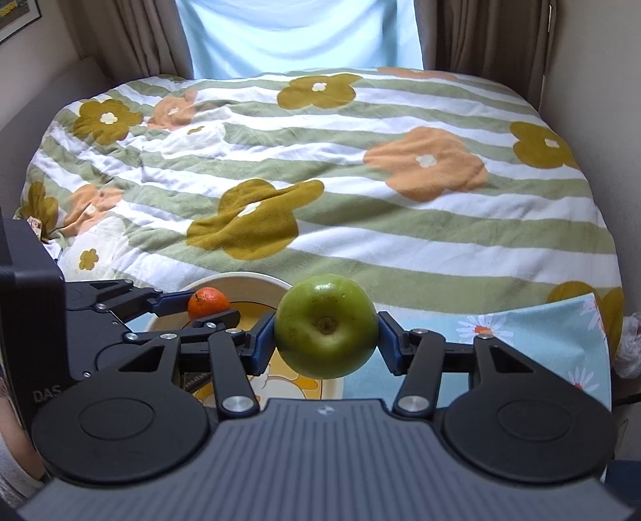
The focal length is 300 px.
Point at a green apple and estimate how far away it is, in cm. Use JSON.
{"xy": [325, 322], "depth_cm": 11.4}
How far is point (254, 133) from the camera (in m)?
0.784
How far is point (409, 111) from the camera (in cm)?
75.2
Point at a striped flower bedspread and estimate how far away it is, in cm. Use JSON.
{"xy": [430, 188], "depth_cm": 57.6}
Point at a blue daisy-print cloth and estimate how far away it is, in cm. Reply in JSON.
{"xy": [561, 335], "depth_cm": 22.3}
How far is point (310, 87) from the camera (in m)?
0.873
